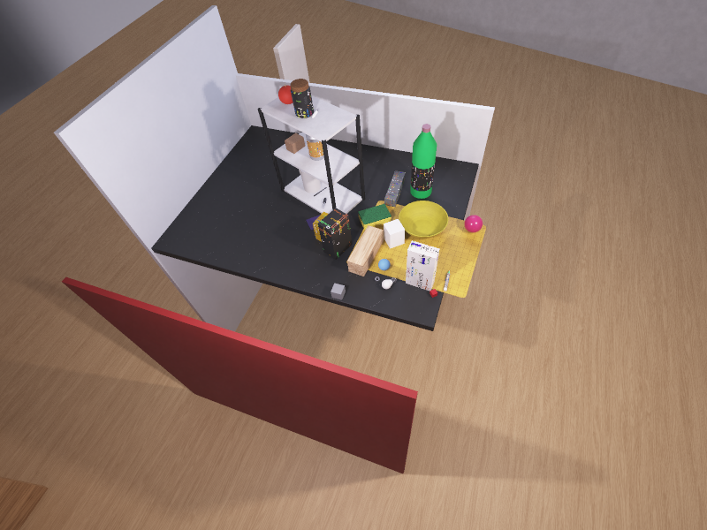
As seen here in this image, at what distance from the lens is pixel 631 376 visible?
2.06m

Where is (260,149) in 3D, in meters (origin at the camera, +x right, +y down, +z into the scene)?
(-0.445, -0.550, 1.913)

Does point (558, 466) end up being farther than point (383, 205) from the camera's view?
Yes

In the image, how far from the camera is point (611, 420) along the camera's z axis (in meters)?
1.94

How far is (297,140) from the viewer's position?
153.5cm

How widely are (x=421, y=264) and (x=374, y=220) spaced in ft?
1.12

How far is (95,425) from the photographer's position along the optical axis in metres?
2.11

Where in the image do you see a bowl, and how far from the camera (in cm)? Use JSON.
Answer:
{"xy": [423, 219], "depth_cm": 157.1}

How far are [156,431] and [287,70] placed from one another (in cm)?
218.8

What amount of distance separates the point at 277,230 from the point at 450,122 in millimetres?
826

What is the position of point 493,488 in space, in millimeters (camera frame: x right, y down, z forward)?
(633, 1009, 1812)

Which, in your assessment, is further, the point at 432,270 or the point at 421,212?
the point at 421,212

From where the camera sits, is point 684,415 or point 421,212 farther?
point 684,415

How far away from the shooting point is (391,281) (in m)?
1.39

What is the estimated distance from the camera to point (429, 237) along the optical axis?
1.46m

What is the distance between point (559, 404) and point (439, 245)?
45.87 inches

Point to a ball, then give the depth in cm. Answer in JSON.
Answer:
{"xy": [473, 223], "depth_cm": 146.9}

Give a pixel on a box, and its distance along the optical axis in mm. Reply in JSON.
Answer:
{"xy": [395, 188], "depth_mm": 1636}

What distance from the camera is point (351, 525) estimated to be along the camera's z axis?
176.8 centimetres

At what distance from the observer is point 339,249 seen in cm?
147.3
